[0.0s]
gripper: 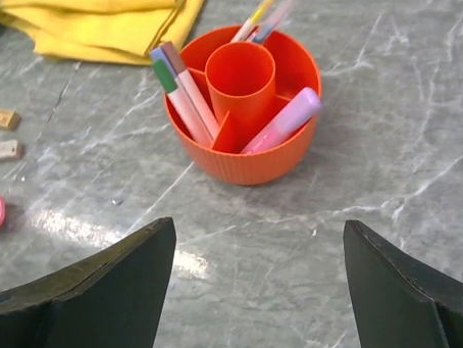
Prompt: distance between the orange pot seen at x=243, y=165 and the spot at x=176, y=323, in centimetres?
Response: My estimate is 16.7 centimeters.

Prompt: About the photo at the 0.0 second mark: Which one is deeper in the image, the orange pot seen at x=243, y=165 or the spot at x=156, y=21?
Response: The spot at x=156, y=21, by depth.

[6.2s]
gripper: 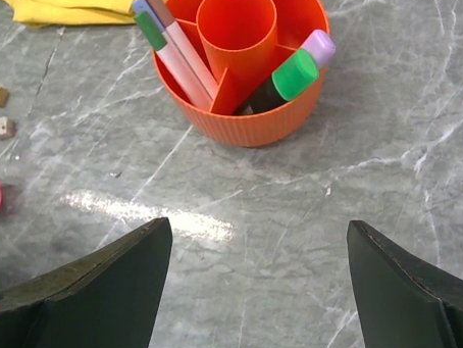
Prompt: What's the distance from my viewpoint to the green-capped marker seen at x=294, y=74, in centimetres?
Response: Maybe 29.5 centimeters.

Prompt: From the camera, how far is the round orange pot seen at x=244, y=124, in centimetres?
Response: Somewhere near 32.4 centimeters.

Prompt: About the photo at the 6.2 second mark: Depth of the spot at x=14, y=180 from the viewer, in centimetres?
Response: About 44.1 centimeters from the camera.

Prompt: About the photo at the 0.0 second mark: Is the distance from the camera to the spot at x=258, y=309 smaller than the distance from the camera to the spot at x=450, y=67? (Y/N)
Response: Y

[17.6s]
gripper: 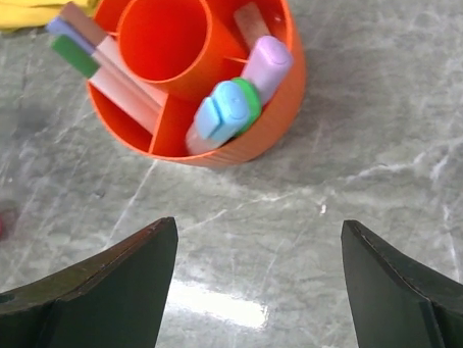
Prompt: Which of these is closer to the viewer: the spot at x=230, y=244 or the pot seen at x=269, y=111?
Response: The nearer one is the pot seen at x=269, y=111.

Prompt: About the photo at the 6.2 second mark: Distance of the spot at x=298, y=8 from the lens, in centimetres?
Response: The camera is 36.2 centimeters from the spot at x=298, y=8.

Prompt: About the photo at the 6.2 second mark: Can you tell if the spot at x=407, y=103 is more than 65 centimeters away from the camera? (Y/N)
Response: N

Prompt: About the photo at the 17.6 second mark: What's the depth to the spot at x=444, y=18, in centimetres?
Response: It's roughly 29.6 centimeters from the lens.

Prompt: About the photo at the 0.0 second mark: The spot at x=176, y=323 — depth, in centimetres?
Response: About 39.2 centimeters.

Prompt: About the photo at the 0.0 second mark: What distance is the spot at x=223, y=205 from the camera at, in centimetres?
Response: 43.5 centimeters, roughly.

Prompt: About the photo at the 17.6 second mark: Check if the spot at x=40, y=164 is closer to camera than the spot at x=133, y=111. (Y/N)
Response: N

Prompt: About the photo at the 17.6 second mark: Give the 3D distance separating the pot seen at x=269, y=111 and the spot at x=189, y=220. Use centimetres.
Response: 14.3 centimeters

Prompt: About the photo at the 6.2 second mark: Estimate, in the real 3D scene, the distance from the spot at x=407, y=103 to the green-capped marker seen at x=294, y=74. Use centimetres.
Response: Somewhere around 16.0 centimeters.

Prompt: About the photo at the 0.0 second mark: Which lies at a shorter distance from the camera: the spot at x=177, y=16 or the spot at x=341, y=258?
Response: The spot at x=341, y=258 is in front.

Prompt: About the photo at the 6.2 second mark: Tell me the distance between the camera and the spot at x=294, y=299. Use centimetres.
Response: Its depth is about 35.1 centimeters.

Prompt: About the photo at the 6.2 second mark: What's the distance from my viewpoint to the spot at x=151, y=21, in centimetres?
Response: 32.6 centimeters.

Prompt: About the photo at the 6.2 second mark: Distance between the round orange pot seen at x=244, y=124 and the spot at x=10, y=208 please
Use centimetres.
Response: Around 27.1 centimeters, point to point.

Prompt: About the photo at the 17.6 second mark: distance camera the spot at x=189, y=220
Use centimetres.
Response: Its depth is about 35.8 centimeters.

